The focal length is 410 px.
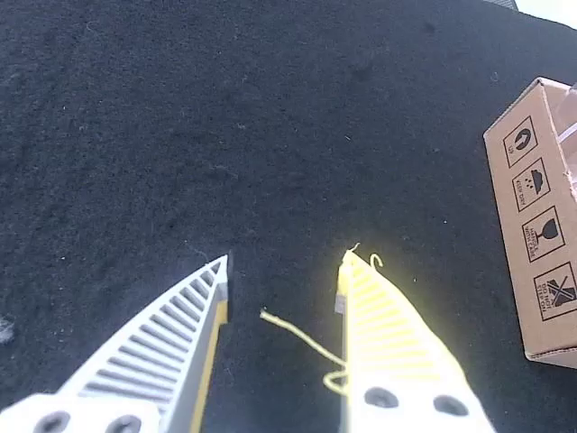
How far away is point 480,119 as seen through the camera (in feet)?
0.962

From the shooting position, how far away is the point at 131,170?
0.212 metres

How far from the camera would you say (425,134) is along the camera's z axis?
274 mm

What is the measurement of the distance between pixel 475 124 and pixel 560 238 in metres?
0.112

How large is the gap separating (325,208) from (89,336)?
5.11 inches

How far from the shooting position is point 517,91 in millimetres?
318

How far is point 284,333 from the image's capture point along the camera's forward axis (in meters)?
0.188

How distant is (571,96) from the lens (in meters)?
0.240

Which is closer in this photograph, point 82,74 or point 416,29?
point 82,74

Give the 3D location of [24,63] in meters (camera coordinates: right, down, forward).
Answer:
(-0.144, -0.083, 0.233)

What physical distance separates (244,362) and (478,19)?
1.154 feet

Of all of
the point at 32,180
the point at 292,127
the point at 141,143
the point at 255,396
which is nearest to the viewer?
the point at 255,396

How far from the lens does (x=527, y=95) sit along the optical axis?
0.248 m

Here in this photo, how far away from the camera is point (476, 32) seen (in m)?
0.350

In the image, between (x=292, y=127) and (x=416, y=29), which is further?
(x=416, y=29)

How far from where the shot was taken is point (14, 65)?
0.231 m

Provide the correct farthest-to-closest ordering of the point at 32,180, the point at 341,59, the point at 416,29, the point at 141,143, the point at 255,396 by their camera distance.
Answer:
the point at 416,29 > the point at 341,59 > the point at 141,143 > the point at 32,180 > the point at 255,396

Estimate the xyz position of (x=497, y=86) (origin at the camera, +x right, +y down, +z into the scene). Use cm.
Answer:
(16.8, -9.6, 31.7)

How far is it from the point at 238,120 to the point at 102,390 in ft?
0.616

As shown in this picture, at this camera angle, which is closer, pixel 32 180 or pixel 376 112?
pixel 32 180

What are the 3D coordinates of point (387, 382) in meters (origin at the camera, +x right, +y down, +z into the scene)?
(0.021, 0.033, 0.080)

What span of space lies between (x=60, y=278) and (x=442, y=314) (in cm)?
18.2

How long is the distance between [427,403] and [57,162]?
0.198m
